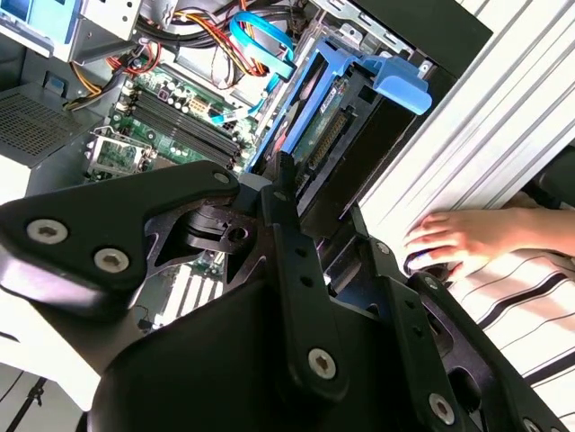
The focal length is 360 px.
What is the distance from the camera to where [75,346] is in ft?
0.20

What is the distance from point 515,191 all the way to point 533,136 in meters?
0.08

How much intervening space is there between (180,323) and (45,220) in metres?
0.03

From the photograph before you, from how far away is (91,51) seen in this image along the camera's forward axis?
0.935 ft

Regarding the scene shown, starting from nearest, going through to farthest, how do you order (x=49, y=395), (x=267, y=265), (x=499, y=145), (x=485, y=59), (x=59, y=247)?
(x=59, y=247) → (x=267, y=265) → (x=485, y=59) → (x=499, y=145) → (x=49, y=395)

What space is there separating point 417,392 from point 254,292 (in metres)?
0.04

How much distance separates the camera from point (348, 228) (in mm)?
141

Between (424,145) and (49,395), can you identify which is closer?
(424,145)

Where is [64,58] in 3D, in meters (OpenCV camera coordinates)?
(-0.163, -0.114, 0.258)

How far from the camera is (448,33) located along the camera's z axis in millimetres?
240

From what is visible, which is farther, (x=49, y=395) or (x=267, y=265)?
(x=49, y=395)

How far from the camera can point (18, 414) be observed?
3.772ft

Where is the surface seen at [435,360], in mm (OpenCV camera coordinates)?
(34, 33, 81)

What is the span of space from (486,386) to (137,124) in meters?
0.44

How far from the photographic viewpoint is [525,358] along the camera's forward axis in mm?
550

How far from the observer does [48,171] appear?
13.61 inches

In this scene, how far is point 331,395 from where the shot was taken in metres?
0.06

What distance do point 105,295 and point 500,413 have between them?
0.09 metres

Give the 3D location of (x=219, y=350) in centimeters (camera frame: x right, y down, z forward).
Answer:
(-1.2, 2.5, 6.6)

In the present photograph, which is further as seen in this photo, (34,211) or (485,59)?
(485,59)

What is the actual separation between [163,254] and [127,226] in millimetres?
32

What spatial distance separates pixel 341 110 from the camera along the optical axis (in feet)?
0.44

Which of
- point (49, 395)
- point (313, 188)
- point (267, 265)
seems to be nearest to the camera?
point (267, 265)
